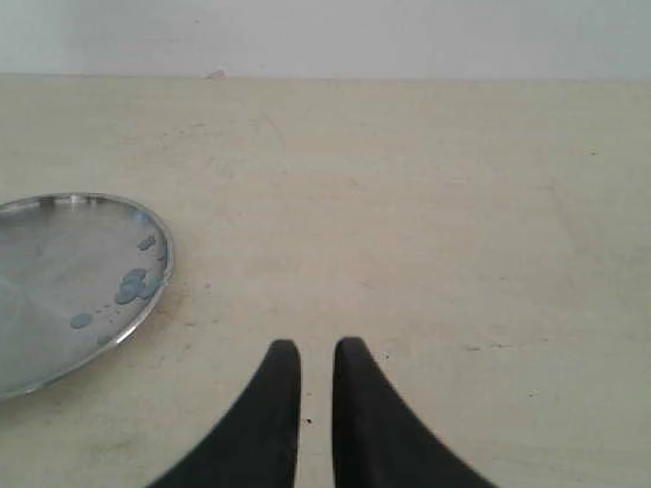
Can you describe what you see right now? Your two dark gripper fingers reach over a pale, lightly marked tabletop, with a shiny round metal plate with bluish-grey spots partly in view on the left.
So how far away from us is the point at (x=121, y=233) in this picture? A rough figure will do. 43 centimetres
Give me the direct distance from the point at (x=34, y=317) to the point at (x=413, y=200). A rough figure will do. 28 centimetres
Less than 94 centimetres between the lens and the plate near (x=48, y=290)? Yes
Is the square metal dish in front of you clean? The metal dish is round, not square, and it has some bluish-grey spots on it.
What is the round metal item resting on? A pale wooden-looking surface
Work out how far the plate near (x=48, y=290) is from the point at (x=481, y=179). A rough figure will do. 34 centimetres
